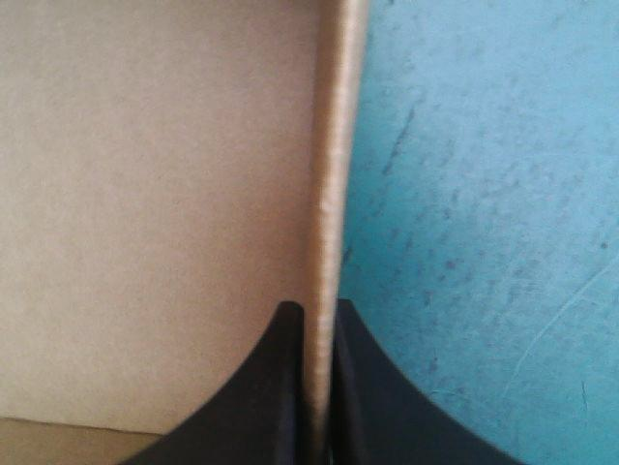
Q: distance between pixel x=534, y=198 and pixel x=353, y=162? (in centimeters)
The distance of pixel x=534, y=198 from pixel x=353, y=162 is about 6.3 cm.

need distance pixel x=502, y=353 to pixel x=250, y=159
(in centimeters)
The 3D distance between pixel x=502, y=353 and pixel x=250, y=159 comes to 11.4 cm.

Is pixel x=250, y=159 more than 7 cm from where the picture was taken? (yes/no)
yes

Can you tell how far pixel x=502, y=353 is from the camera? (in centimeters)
From the lens, pixel x=502, y=353 is about 17.5 cm away.

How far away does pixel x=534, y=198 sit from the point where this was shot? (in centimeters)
From the lens, pixel x=534, y=198 is about 16.6 cm away.

